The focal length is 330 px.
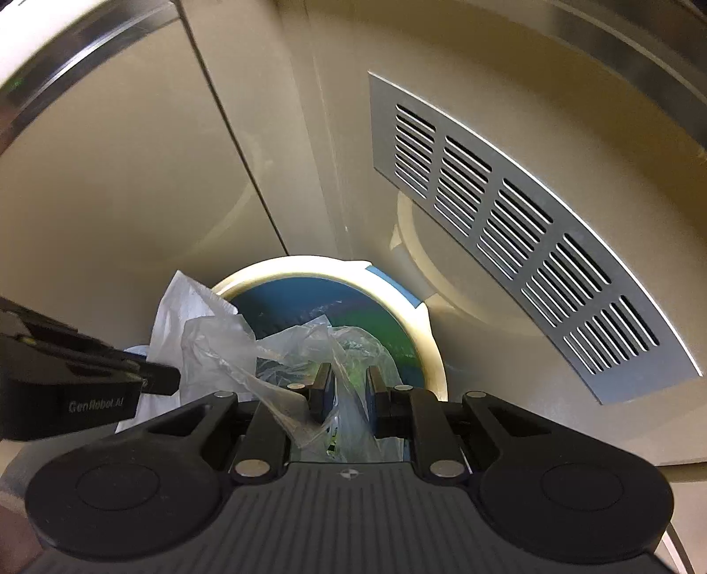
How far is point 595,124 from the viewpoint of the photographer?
0.078 meters

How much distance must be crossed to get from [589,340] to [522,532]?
14.4 centimetres

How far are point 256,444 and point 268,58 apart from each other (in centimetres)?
26.8

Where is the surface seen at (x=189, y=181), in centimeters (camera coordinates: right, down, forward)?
(-14.4, -9.8, 25.4)

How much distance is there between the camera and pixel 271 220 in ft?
1.200

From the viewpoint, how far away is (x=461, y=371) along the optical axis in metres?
0.340

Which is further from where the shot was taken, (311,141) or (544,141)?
(311,141)

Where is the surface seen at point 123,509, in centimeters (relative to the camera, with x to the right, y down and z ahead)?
(-3.8, 3.6, 3.6)

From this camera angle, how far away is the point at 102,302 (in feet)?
0.881

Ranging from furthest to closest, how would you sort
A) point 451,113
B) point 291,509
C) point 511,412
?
point 451,113, point 511,412, point 291,509

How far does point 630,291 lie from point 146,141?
311 mm

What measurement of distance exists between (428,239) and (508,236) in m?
0.083

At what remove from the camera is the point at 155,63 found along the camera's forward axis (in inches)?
6.11

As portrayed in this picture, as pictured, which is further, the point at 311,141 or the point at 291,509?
the point at 311,141

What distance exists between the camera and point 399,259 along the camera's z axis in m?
0.310

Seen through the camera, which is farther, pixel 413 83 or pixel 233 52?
pixel 233 52

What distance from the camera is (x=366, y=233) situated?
338 mm

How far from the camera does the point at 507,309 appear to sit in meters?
0.198

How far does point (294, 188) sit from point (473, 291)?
0.224 m

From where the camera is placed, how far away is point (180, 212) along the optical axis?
0.271 meters

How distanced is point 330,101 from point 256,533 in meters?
0.255

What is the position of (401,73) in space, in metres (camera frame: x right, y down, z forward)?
(0.024, -0.112, 0.141)

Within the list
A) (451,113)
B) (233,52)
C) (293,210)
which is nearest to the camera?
(451,113)
